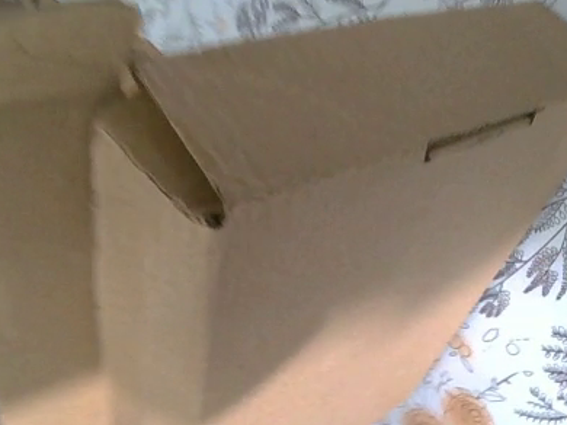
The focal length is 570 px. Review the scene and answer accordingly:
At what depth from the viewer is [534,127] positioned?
144 millimetres

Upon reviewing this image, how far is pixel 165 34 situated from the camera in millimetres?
401

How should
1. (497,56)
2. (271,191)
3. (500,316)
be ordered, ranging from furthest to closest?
(500,316) → (497,56) → (271,191)

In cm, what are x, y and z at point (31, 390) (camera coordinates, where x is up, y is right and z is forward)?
(-4.8, -6.8, 15.1)

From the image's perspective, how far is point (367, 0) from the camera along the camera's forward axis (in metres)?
0.243

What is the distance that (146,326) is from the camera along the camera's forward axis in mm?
131

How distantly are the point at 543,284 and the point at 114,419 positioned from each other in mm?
164

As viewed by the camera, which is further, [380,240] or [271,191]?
[380,240]

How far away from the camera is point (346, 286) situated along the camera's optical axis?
141 millimetres

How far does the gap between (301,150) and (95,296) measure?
69 millimetres

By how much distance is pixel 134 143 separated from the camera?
10.5 centimetres

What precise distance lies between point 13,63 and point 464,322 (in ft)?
0.695

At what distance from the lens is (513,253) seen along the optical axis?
221 millimetres

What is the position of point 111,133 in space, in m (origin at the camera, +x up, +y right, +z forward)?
(0.014, -0.031, 0.106)

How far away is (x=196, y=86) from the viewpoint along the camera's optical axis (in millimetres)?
111

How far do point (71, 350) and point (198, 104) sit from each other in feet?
0.266

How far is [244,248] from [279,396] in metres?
0.077

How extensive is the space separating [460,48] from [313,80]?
4.8 centimetres

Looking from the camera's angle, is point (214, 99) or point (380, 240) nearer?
point (214, 99)

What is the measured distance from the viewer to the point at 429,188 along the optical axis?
0.131 metres

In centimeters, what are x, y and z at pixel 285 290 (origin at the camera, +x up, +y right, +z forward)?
(-1.7, 0.1, 12.2)

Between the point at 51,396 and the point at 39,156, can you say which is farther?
the point at 51,396

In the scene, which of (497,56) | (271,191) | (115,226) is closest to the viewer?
(271,191)
